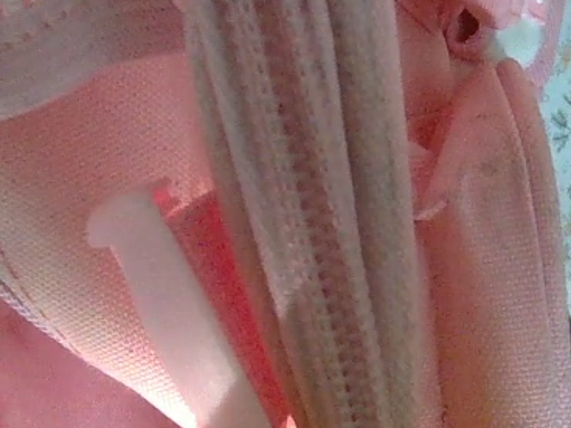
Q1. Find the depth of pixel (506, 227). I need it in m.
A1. From the viewpoint of this photo, pixel (506, 227) is 0.10 metres away.

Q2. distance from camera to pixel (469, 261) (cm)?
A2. Pixel (469, 261) lies at roughly 10 centimetres from the camera.

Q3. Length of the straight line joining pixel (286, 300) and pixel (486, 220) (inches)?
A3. The straight-line distance between pixel (286, 300) and pixel (486, 220) is 2 inches.

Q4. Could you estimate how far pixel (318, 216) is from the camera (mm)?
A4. From the viewpoint of this photo, pixel (318, 216) is 64 millimetres away.

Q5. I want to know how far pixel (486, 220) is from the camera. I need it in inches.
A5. Pixel (486, 220) is at a depth of 4 inches.

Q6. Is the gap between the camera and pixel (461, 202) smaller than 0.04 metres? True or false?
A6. false

